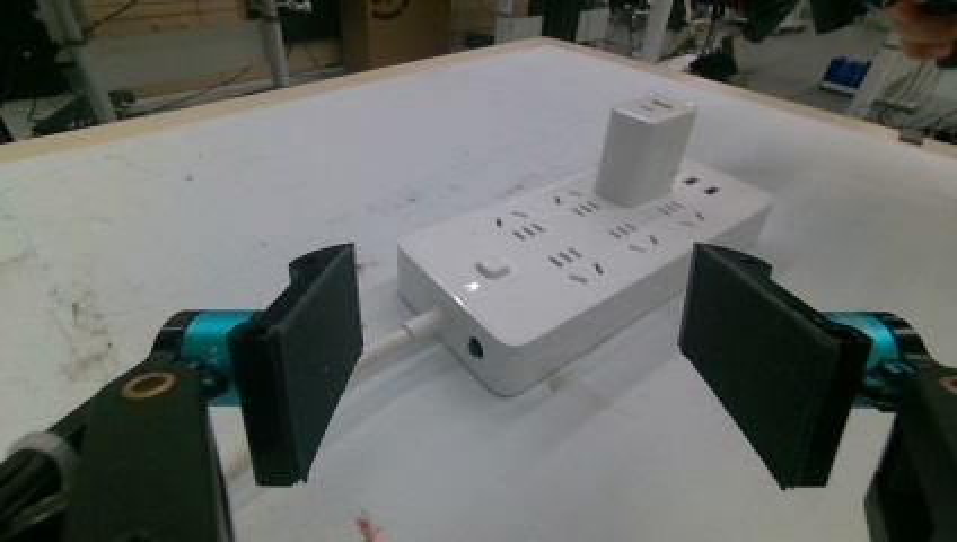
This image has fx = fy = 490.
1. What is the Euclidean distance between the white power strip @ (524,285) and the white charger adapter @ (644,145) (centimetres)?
~10.2 centimetres
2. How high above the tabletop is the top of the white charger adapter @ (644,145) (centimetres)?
~8.0 centimetres
